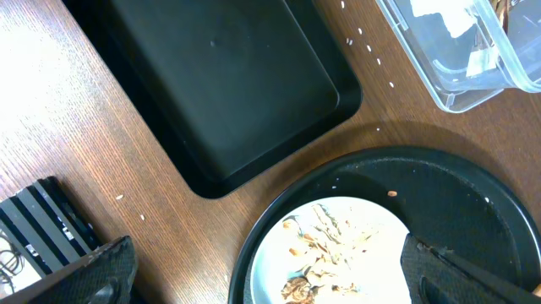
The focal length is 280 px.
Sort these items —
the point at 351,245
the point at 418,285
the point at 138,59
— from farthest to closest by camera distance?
the point at 351,245 → the point at 138,59 → the point at 418,285

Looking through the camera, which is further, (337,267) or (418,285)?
(337,267)

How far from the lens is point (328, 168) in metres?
0.289

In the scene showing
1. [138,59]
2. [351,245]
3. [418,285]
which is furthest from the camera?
[351,245]

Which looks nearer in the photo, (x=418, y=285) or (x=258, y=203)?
(x=418, y=285)

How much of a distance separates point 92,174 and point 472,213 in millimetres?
429

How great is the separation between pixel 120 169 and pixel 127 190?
0.024 metres

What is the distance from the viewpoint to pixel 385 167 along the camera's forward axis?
30.4 cm

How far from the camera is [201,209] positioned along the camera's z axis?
0.302 meters

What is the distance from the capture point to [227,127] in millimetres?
292

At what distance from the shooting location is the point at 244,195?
0.994ft

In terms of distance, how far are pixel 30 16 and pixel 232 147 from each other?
0.238 metres

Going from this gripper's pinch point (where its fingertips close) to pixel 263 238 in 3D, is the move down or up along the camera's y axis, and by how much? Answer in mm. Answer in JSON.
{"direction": "down", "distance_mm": 60}

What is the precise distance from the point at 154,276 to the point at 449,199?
1.139ft

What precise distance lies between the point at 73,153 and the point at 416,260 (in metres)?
0.328

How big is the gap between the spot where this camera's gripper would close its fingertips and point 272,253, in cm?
22.2

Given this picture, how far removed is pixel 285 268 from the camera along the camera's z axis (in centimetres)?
30.5

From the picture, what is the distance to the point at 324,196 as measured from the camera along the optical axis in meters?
0.304

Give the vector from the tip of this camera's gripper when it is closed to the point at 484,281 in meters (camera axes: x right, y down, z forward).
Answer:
(0.050, -0.004, -0.033)

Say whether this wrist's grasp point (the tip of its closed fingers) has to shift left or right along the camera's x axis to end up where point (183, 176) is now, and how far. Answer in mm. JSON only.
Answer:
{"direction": "left", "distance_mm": 85}

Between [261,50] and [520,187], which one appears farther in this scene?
[520,187]

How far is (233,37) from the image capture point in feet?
0.926

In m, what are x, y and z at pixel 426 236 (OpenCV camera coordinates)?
(0.180, 0.098, 0.316)

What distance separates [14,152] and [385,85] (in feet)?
1.311

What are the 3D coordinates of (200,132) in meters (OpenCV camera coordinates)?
(-0.075, -0.022, 0.291)

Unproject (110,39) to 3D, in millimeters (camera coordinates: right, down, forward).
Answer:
(-162, -115, 274)

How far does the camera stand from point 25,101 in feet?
0.918
